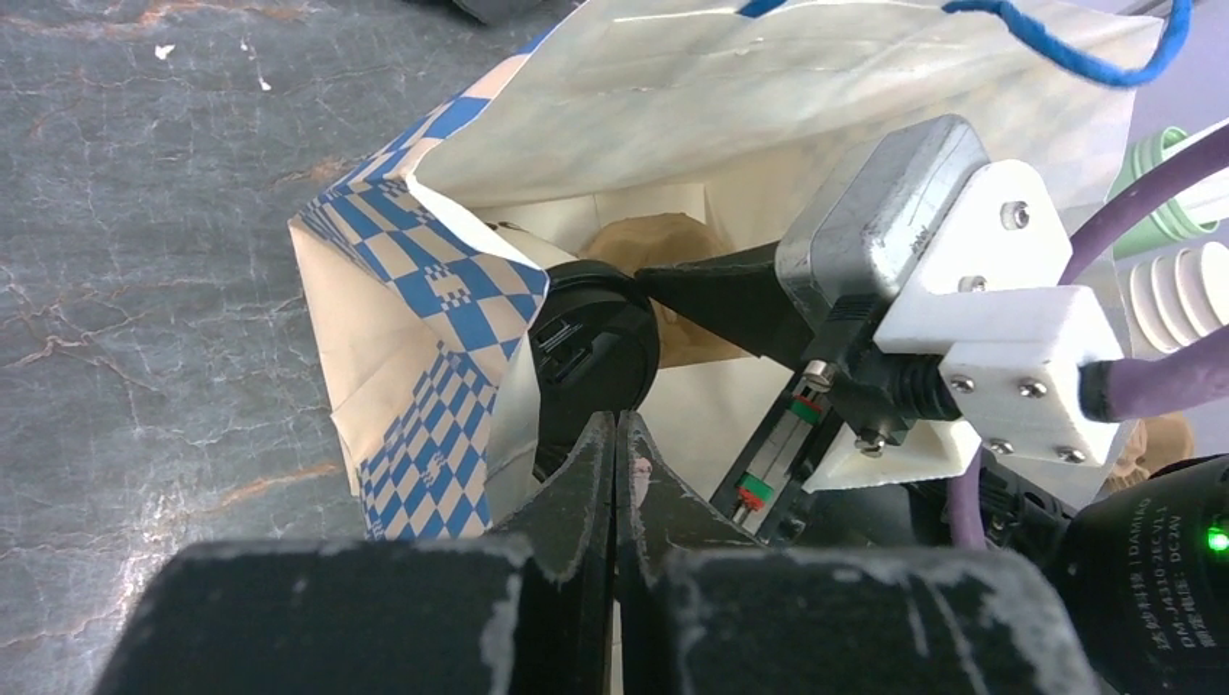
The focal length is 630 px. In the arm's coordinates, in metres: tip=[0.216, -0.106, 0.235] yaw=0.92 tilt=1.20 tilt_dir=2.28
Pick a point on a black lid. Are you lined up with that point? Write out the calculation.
Black lid: at (594, 343)
Where the gripper would land if lowered vertically: (426, 482)
Gap right in the image ≈ 0.036 m
Gap up in the image ≈ 0.048 m
Image right, in the arm's axes = (cos(yaw), sin(yaw)) = (cos(0.92), sin(0.92)) = (0.606, 0.796)
Image up, in the arm's axes = (-sin(yaw), cos(yaw)) = (-0.796, 0.606)
Move = gap right * image right + gap up * image up = 0.036 * (0.606, 0.796) + 0.048 * (-0.796, 0.606) = (-0.016, 0.058) m
Goal = tip + move = (0.216, -0.106) + (-0.016, 0.058) = (0.200, -0.048) m
Distance to move = sqrt((-0.016)^2 + 0.058^2) = 0.060 m
Lined up (within 0.02 m)? 0.060 >= 0.02, so no
